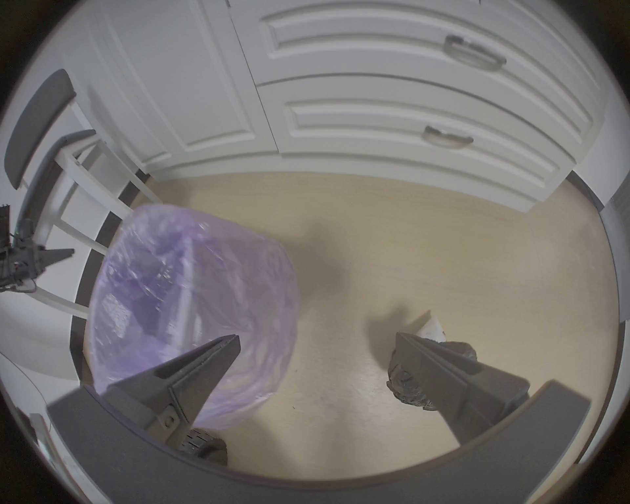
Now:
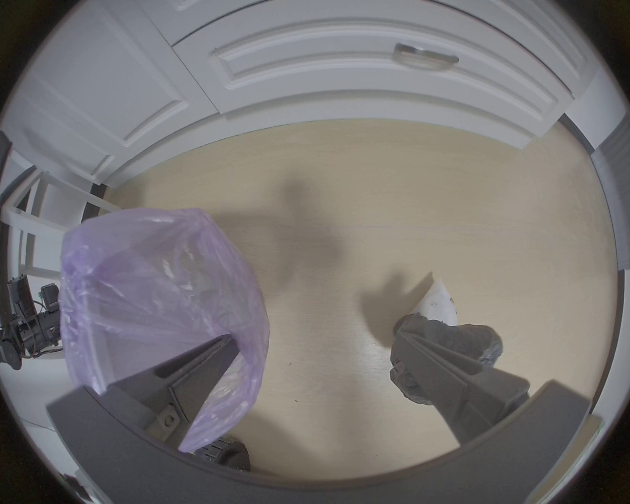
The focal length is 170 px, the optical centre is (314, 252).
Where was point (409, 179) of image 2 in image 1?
[420, 233]
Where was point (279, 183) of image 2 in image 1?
[315, 219]
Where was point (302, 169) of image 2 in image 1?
[336, 212]
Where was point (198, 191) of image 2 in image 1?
[243, 209]
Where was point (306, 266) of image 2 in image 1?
[327, 289]
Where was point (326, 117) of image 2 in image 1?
[360, 173]
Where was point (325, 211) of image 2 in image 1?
[349, 248]
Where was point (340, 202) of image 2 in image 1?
[362, 243]
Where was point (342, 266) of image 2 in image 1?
[356, 294]
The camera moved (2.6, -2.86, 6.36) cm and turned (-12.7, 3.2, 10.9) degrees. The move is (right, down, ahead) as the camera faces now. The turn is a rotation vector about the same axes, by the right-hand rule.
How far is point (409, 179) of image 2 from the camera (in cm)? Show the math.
Match in image 1: (420, 233)
Lens distortion: too large to triangulate
Depth by eye ≈ 27.3 cm
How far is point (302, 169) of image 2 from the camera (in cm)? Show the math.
Match in image 1: (336, 212)
Lens distortion: small
With the camera's turn undone = (336, 212) rotated by (12.7, -3.2, -10.9) degrees = (316, 167)
Disparity in x = 316 − 302 = 14 px
Pixels from centre = 316 − 314 = 2 px
Depth = (focal length × move right − pixels from centre × move ahead) ÷ disparity = (170 × 2.6 − 2 × 6.36) ÷ 14 = (442 − 12.72) ÷ 14 = 429.28 ÷ 14 = 30.7 cm
